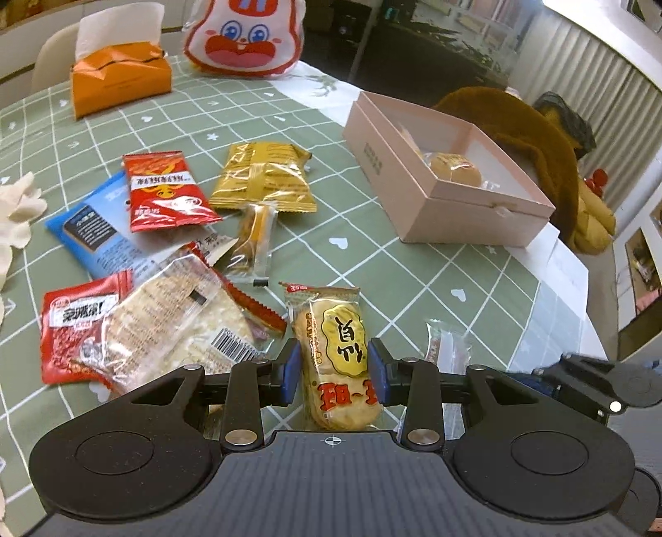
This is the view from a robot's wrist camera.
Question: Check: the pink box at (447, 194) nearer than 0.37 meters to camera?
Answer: yes

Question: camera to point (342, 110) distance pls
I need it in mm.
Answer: Depth: 428 millimeters.

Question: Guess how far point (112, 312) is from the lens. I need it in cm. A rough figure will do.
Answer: The camera is 13 centimeters from point (112, 312).

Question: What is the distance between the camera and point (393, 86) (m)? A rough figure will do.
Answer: It's roughly 1.91 meters from the lens.

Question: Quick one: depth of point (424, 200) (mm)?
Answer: Estimated at 231 millimeters.

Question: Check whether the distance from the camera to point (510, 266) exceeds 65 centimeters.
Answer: no

